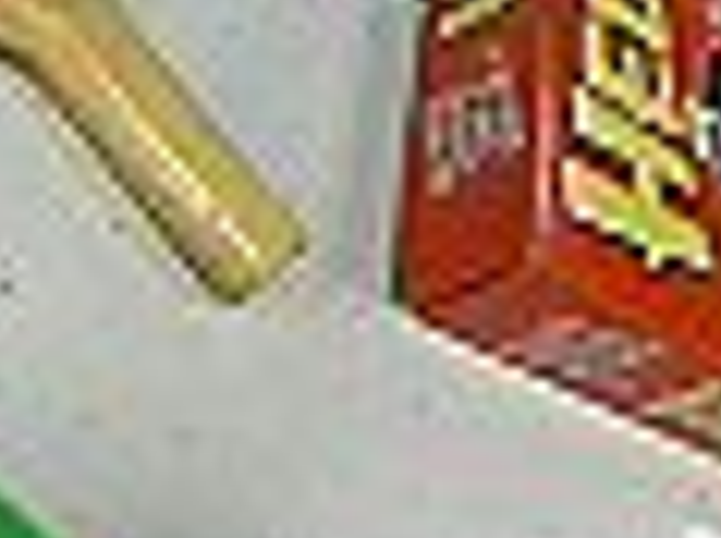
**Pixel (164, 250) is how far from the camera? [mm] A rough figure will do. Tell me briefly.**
Estimated at 298 mm.

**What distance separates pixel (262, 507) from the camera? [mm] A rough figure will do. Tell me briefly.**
289 mm.

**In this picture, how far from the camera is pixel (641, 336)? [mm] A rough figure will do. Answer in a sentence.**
Pixel (641, 336) sits about 327 mm away.

